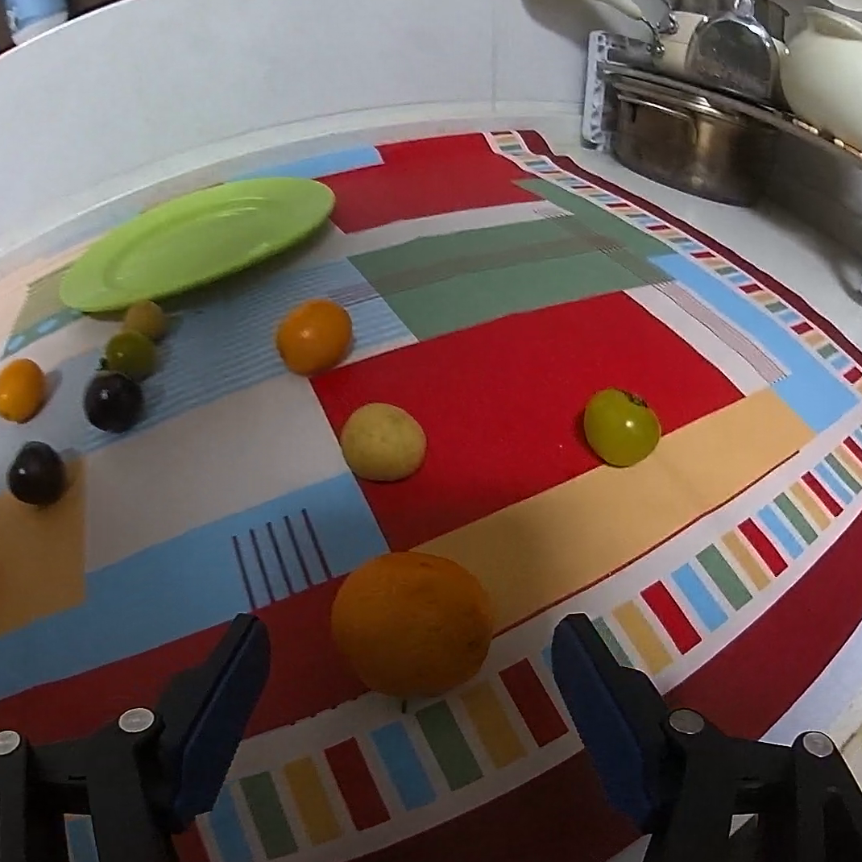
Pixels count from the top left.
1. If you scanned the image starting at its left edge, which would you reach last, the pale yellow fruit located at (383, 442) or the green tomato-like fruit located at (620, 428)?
The green tomato-like fruit
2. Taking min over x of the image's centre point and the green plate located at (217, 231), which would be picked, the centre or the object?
The object
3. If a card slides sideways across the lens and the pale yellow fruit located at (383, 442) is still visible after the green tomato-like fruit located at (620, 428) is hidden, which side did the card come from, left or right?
Right
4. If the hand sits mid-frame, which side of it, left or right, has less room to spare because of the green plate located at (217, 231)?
Left
